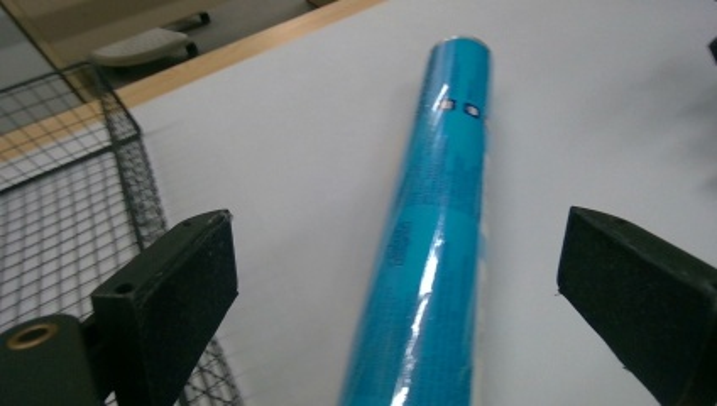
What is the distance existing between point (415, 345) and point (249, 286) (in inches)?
5.02

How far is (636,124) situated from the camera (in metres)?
0.308

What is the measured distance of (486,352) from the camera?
198 millimetres

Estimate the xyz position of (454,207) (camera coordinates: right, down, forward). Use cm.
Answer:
(5.3, 0.3, 20.0)

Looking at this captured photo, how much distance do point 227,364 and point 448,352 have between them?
0.416 feet

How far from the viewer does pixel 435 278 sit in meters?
0.172

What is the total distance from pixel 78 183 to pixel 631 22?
61.1 cm

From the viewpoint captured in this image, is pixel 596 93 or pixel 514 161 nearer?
pixel 514 161

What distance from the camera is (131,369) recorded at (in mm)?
60

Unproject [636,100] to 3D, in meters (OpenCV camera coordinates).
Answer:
(0.254, -0.092, 0.330)

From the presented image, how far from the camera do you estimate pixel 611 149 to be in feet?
0.959

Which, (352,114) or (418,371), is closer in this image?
(418,371)

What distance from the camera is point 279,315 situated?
22.3 centimetres

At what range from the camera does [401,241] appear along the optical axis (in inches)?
7.54

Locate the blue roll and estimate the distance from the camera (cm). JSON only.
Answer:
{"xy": [430, 246], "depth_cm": 18.3}

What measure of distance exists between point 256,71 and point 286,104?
3.30 inches

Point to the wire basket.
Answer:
(68,210)

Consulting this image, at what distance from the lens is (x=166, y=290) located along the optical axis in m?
0.064

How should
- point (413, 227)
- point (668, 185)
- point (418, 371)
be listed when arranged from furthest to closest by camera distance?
1. point (668, 185)
2. point (413, 227)
3. point (418, 371)
